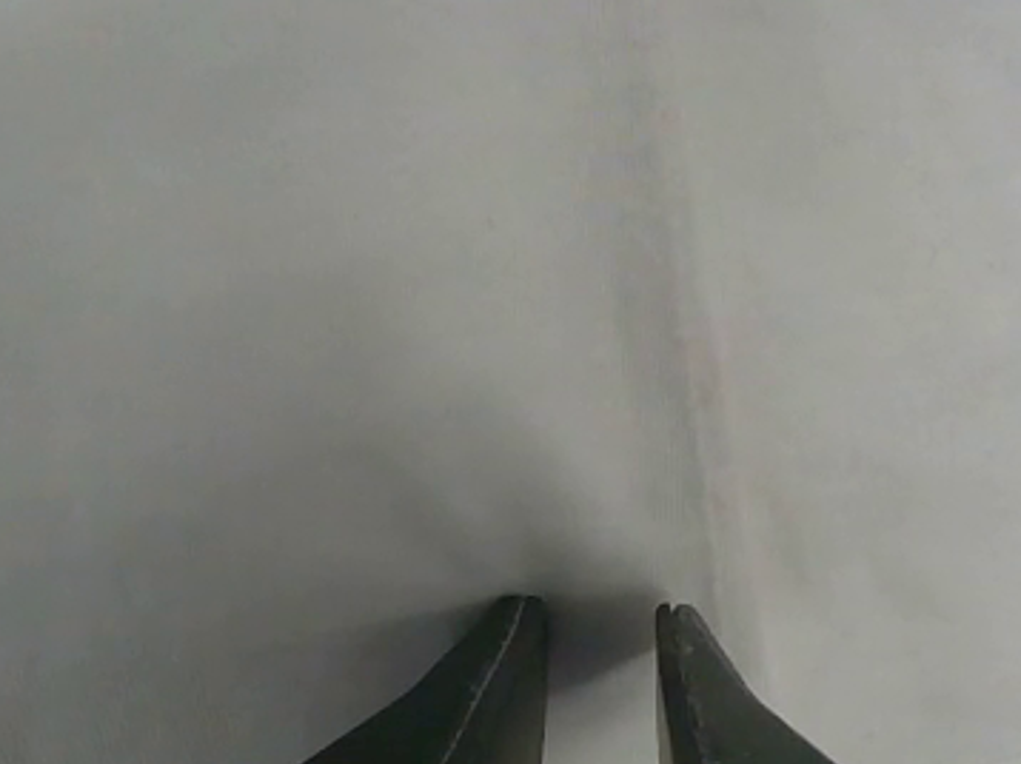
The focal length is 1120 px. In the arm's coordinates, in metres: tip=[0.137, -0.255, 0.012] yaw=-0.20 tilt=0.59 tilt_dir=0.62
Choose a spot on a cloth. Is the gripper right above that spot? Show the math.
Cloth: at (332, 195)
Spot straight below the gripper: (583, 605)
Gap right in the image ~ -0.027 m
Gap up in the image ~ 0.058 m
Image right, in the arm's axes = (cos(yaw), sin(yaw)) = (cos(-0.20), sin(-0.20)) = (0.980, -0.199)
Image up, in the arm's axes = (-sin(yaw), cos(yaw)) = (0.199, 0.980)
Move = gap right * image right + gap up * image up = -0.027 * (0.980, -0.199) + 0.058 * (0.199, 0.980) = (-0.015, 0.062) m
Goal = tip + move = (0.137, -0.255) + (-0.015, 0.062) = (0.122, -0.193) m
Length of the move = sqrt((-0.015)**2 + 0.062**2) = 0.064 m
Lined up (within 0.02 m)? 0.064 >= 0.02, so no
